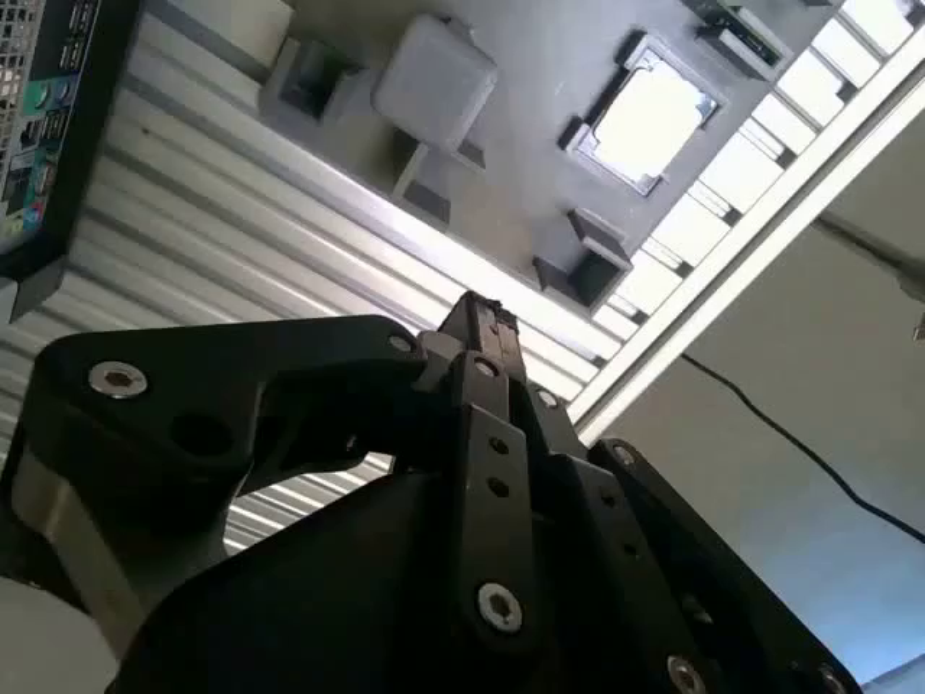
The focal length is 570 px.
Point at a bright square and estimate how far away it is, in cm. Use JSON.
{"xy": [651, 122], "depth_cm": 28.1}
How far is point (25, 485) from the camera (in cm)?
7.3
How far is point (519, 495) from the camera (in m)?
0.083
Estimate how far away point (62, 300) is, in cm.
34.8
